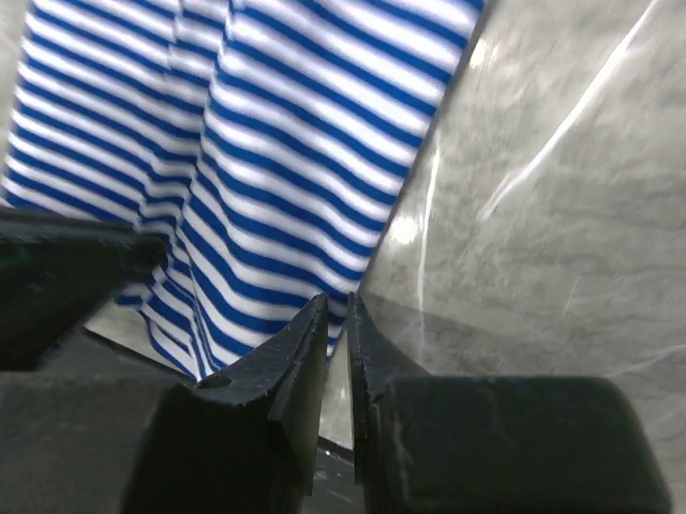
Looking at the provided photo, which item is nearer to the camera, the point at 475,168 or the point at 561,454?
the point at 561,454

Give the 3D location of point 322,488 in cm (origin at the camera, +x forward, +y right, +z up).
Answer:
(18.0, -1.3, -10.1)

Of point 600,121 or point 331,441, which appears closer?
point 600,121

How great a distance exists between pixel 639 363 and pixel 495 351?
0.040 meters

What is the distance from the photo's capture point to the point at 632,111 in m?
0.109

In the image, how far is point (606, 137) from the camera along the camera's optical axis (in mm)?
113

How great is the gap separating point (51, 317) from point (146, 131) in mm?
78

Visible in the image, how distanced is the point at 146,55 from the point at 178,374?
140 mm

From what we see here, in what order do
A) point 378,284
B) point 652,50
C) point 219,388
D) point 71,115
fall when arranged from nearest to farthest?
point 219,388, point 652,50, point 378,284, point 71,115

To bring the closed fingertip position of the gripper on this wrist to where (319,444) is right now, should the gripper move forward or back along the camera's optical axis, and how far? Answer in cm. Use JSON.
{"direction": "forward", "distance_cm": 2.7}

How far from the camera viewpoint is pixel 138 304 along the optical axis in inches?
7.59

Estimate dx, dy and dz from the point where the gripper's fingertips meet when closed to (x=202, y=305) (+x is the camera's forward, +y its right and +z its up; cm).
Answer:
(1.8, -5.4, -0.2)

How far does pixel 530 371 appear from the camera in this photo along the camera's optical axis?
0.444 feet

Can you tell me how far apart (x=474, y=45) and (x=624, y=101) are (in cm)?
4.3

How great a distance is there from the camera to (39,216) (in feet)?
0.489

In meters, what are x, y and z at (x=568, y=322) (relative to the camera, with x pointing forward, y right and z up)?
(0.127, 0.066, -0.021)

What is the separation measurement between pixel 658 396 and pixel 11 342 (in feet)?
0.674

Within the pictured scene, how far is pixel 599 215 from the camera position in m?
0.118

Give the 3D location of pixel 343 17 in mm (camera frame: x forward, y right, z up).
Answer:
(125, -2, 71)

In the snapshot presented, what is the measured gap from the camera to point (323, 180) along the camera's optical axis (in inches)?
5.55

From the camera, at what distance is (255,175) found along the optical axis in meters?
0.139

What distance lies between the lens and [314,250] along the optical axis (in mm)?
149

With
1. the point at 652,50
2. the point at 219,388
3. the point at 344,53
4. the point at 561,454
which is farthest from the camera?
the point at 344,53

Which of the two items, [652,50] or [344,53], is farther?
[344,53]

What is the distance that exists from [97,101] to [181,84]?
0.044 meters

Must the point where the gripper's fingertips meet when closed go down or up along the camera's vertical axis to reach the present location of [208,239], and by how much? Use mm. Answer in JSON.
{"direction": "up", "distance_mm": 24}

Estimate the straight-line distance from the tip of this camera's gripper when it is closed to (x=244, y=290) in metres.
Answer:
0.033
